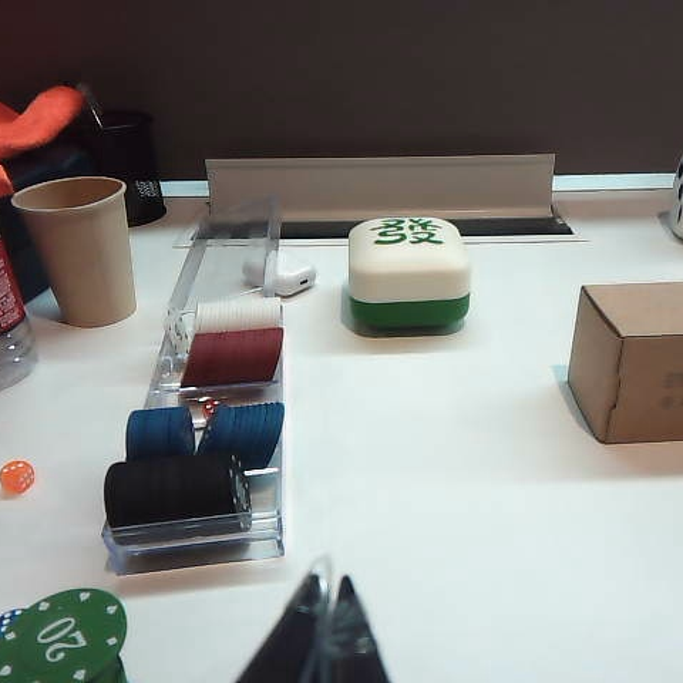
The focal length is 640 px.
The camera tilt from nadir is 60 degrees.
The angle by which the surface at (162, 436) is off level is 29 degrees.
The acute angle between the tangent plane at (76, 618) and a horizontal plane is 1 degree.
